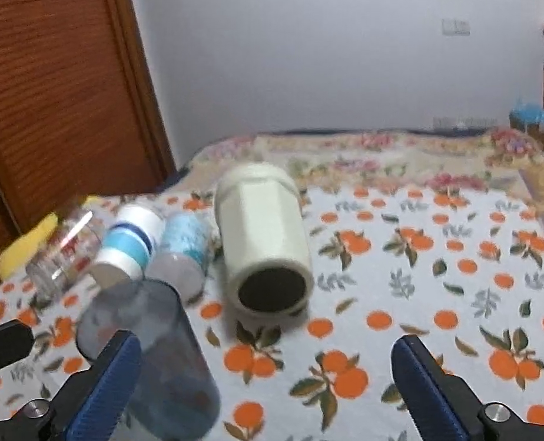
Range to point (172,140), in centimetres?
About 255.5 centimetres.
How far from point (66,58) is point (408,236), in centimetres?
roughly 113.2 centimetres
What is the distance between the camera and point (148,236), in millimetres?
369 millimetres from the camera.
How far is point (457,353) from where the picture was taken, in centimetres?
I'd estimate 23.3 centimetres.
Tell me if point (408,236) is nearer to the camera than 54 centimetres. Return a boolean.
True
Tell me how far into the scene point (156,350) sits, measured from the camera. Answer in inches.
About 6.6 inches from the camera.
